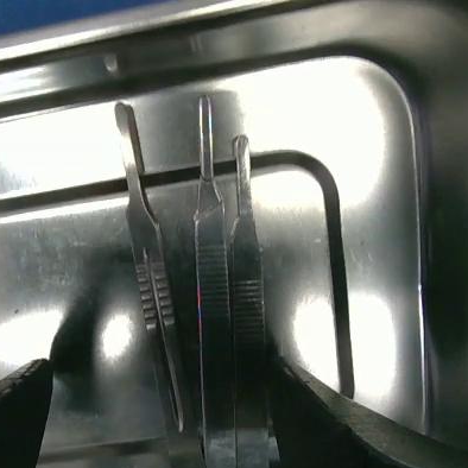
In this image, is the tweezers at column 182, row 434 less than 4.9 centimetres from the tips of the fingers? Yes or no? yes
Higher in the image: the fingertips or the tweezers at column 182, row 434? the fingertips
